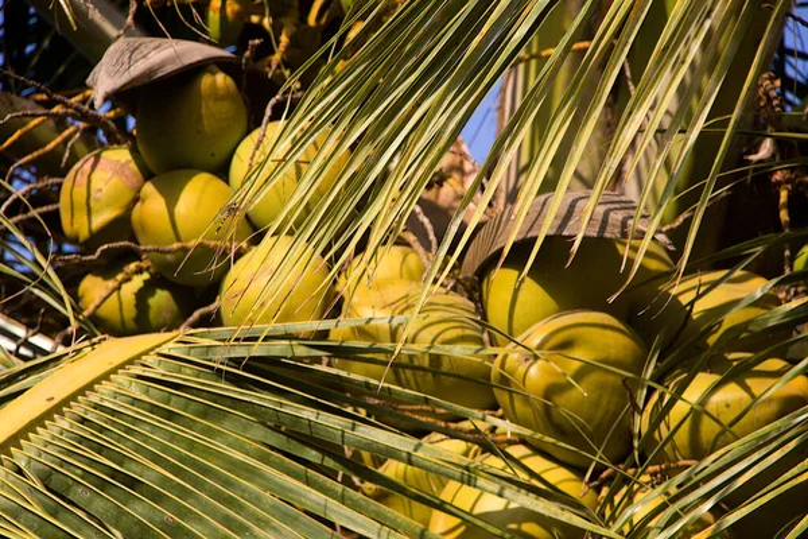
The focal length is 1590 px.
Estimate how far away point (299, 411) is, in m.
2.060
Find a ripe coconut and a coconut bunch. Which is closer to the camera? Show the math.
Ripe coconut: at (566, 282), depth: about 238.1 cm
Coconut bunch: at (189, 210), depth: about 264.1 cm
Depths: 238.1 < 264.1
Answer: ripe coconut
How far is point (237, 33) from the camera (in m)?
3.046
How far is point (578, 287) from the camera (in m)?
2.383
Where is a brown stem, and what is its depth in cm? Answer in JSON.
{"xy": [147, 249], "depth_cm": 259.7}
